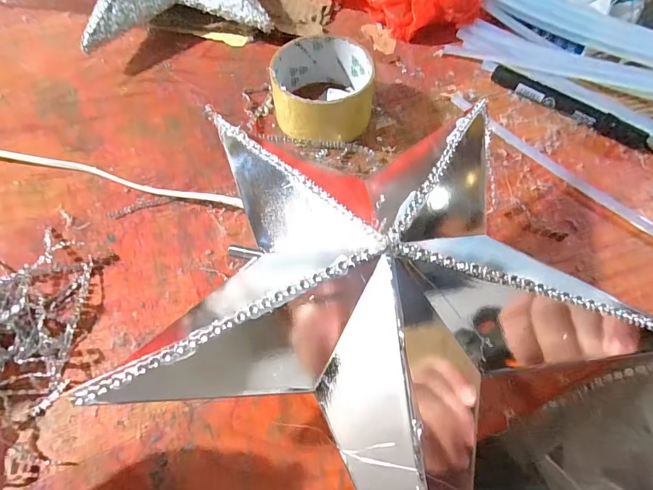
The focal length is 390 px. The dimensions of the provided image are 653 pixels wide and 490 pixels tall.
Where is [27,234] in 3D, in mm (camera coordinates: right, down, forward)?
(-215, -7, 280)

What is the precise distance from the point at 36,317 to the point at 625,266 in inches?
15.22

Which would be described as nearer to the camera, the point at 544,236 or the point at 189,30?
the point at 544,236

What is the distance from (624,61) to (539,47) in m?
0.073

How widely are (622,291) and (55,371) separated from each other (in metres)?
0.361

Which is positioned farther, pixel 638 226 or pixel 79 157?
pixel 79 157

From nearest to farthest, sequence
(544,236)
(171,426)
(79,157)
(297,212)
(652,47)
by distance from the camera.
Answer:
(297,212), (171,426), (544,236), (79,157), (652,47)

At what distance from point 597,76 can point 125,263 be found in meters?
0.433

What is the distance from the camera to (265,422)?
0.725 feet

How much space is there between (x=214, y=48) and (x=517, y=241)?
0.330 metres

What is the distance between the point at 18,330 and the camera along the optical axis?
23.2cm

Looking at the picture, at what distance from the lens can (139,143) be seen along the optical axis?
1.062 ft

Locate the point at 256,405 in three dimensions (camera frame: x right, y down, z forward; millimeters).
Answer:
(-40, 92, 225)

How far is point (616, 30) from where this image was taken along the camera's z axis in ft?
1.164

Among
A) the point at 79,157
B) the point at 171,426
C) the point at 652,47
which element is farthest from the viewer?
the point at 652,47

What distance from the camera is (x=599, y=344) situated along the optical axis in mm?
199

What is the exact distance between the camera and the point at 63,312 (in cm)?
24.6

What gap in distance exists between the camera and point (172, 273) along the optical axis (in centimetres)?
26.5

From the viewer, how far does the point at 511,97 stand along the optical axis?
1.147ft

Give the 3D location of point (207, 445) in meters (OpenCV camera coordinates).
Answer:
(-0.065, 0.111, 0.215)

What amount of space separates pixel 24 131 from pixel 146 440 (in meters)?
0.283

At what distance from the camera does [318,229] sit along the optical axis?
175 millimetres
